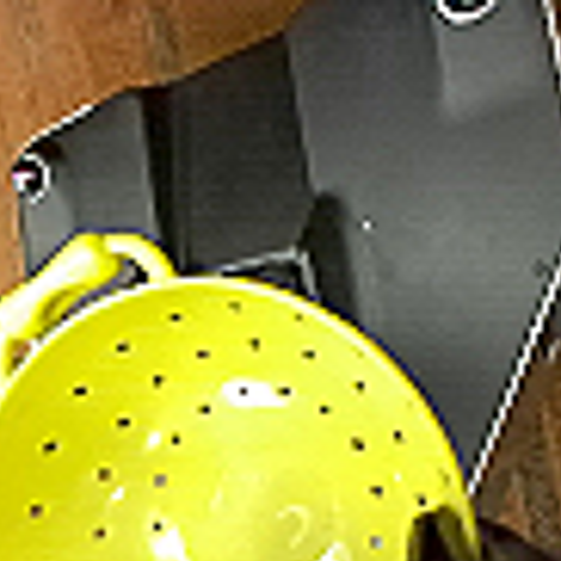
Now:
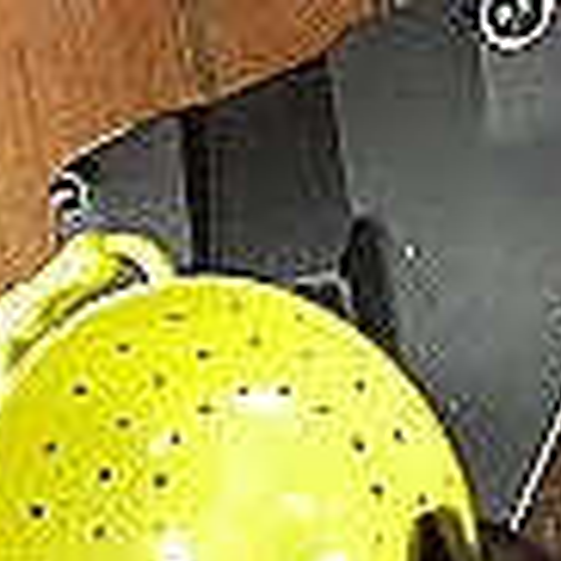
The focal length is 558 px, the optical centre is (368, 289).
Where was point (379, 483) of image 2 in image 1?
moved
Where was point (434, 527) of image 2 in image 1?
on the gripper
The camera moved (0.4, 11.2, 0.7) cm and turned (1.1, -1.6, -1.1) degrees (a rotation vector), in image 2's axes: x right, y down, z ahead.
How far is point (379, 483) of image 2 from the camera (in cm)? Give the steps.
Match in image 1: it moved, so can't triangulate
Depth by eye ≈ 14.4 cm
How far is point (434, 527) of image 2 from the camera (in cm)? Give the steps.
Match in image 1: it moves with the camera, so can't triangulate
Depth by eye ≈ 12.2 cm
